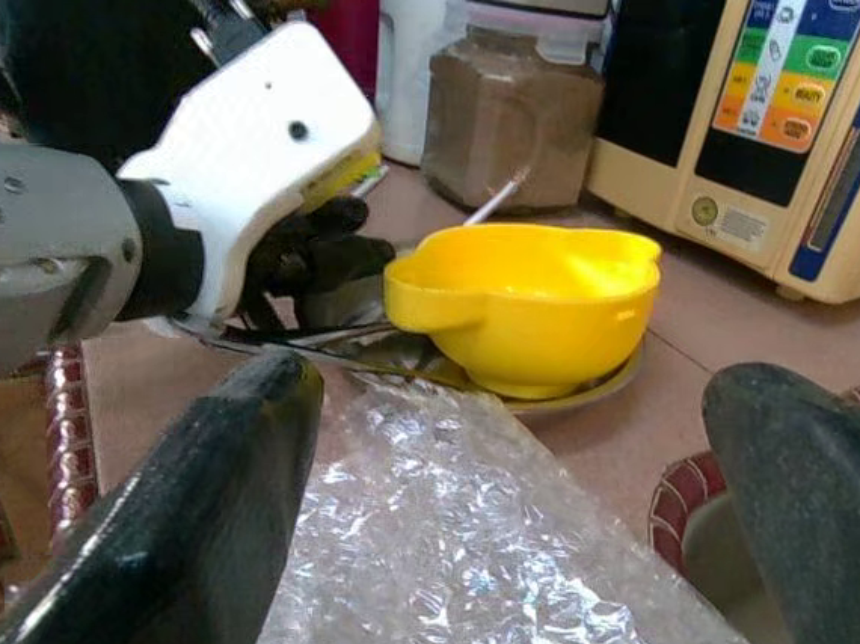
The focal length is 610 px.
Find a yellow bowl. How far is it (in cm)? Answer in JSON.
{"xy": [525, 308], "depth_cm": 22.3}
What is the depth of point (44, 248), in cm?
15.2
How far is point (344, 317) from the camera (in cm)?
25.4
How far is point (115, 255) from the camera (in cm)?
16.9
